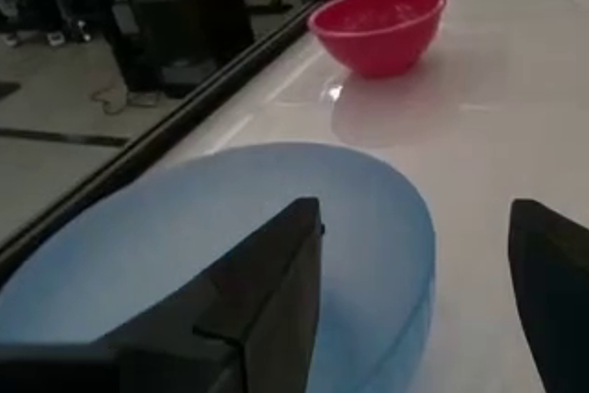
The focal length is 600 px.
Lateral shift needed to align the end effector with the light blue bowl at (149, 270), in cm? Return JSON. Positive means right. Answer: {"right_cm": -11.6}
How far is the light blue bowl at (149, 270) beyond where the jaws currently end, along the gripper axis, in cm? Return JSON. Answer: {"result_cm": 14.3}
